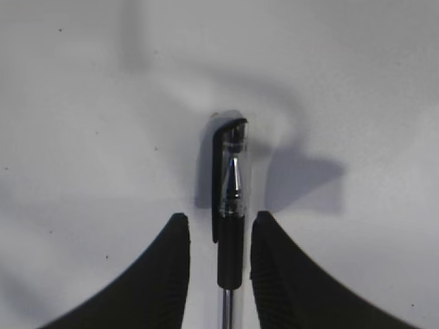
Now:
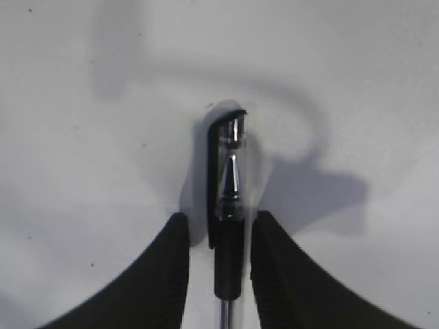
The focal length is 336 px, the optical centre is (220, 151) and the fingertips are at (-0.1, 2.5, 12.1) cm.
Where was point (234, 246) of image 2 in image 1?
[235, 240]
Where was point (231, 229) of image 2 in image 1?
[232, 225]
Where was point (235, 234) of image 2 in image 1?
[236, 230]
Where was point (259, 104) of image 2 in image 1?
[259, 112]
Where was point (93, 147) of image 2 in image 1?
[112, 148]
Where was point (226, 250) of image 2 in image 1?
[228, 243]
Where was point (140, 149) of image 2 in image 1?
[154, 152]
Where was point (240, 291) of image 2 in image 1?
[240, 282]
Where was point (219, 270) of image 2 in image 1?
[222, 263]
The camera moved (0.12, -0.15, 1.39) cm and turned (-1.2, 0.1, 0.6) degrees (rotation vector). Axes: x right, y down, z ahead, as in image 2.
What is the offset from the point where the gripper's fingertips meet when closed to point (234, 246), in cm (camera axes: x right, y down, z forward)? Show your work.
Same point in image 1: (235, 240)
Lens distortion: small
With the camera's turn undone = (235, 240) rotated by (1.2, -0.1, -0.6) degrees = (235, 232)
Shift in y = 232 - 246 = -14 px
Pixels from centre = 232 - 151 = 81 px
Depth = (focal length * move down - pixels from centre * move ahead) / shift = (336 * (-0.15) - 81 * 1.39) / (-14) = (-50.4 - 112.59) / (-14) = -162.99 / (-14) = 11.6 cm
Right of the camera = (x - centre x) * depth / focal length = (234 - 220) * 11.6 / 336 = 0.5 cm
Down from the camera = (y - centre y) * depth / focal length = (246 - 151) * 11.6 / 336 = 3.3 cm
From the fingertips = (right, down, depth) - fingertips = (0.5, 3.3, 11.6) - (-0.1, 2.5, 12.1) = (0.6, 0.8, -0.5) cm
Between the fingers? yes
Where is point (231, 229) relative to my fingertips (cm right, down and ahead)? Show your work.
Same point in image 1: (232, 225)
Lens distortion: small, but the parallax is too slight for a reliable depth
Depth ~ 11.6 cm
Right of the camera = (x - centre x) * depth / focal length = (231 - 220) * 11.6 / 336 = 0.4 cm
Down from the camera = (y - centre y) * depth / focal length = (229 - 151) * 11.6 / 336 = 2.7 cm
From the fingertips = (right, down, depth) - fingertips = (0.4, 2.7, 11.6) - (-0.1, 2.5, 12.1) = (0.5, 0.2, -0.5) cm
Between the fingers? yes
